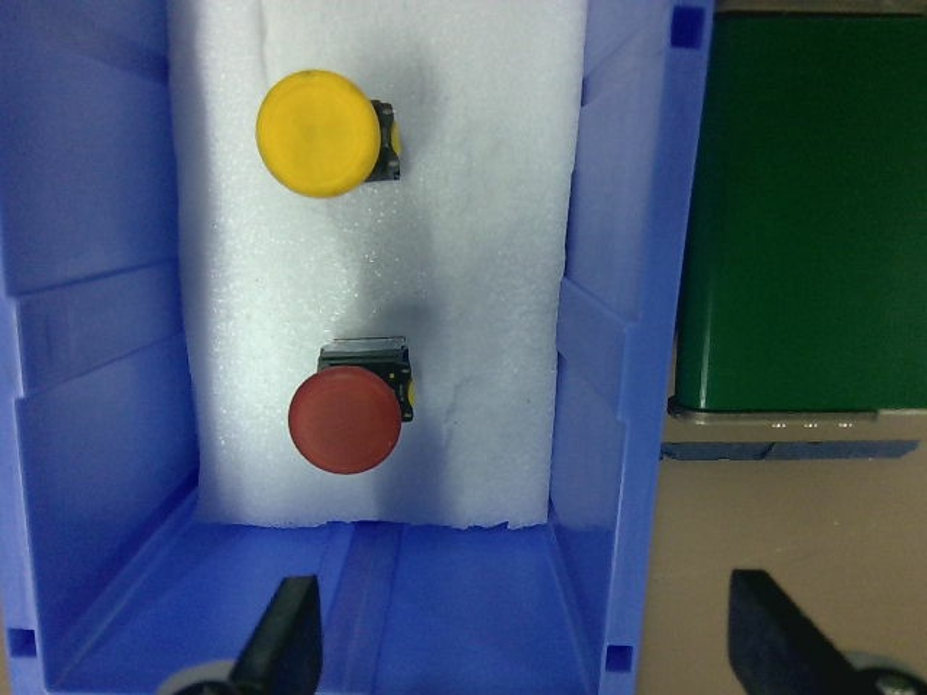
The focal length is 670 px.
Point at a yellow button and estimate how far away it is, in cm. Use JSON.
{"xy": [316, 122], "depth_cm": 20.7}
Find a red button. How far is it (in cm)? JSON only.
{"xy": [345, 416], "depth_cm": 22.8}
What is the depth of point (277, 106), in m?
0.206
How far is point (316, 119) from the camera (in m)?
0.207
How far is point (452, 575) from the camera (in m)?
0.290
